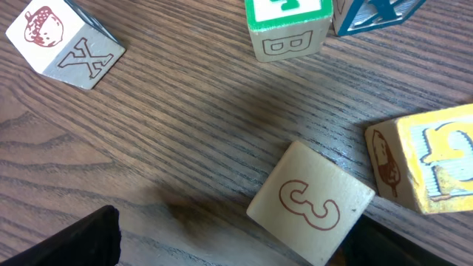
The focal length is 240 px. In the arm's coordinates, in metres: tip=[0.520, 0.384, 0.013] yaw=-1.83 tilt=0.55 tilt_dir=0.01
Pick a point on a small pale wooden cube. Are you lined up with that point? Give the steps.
Small pale wooden cube: pixel (311, 200)
Where the gripper would land: (239, 211)
Error right in the image: about 0.028 m
Error up in the image: about 0.012 m
Image right, in the arm's axes = (cos(yaw), sin(yaw)) = (cos(-1.83), sin(-1.83)) = (-0.256, -0.967)
Image up, in the arm's axes = (-sin(yaw), cos(yaw)) = (0.967, -0.256)
Move = error right * image right + error up * image up = 0.028 * (-0.256, -0.967) + 0.012 * (0.967, -0.256) = (0.004, -0.030) m
Goal = tip + move = (0.520, 0.384) + (0.004, -0.030) = (0.524, 0.354) m
Length of the move = sqrt(0.004^2 + (-0.030)^2) = 0.030 m
Lined up (within 0.02 m)? 0.030 >= 0.02, so no
